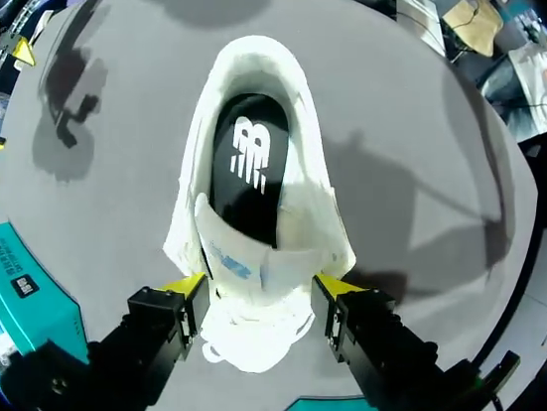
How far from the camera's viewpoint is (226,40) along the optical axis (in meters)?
0.186

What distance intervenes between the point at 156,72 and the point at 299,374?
0.446 metres

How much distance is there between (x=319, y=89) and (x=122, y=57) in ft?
0.897

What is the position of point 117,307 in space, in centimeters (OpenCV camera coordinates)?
(-22.3, 14.9, 21.4)

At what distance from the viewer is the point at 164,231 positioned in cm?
20.6

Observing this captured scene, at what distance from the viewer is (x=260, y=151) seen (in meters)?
0.163

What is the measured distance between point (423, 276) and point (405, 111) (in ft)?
0.710

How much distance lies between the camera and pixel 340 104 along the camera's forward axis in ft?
0.649

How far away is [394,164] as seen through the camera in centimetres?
20.6

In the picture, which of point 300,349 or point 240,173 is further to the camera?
point 300,349

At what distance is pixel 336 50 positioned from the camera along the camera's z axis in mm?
190

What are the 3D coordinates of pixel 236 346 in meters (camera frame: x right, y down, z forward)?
(-0.032, 0.128, 0.157)

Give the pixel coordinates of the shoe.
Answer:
(302, 211)

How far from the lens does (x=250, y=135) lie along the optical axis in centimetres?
16.0

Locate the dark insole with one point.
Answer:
[249, 166]

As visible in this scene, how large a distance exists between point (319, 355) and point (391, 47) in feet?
1.415

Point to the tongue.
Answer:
[235, 261]

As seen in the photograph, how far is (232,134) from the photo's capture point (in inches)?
6.22

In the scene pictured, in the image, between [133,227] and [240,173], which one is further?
[133,227]
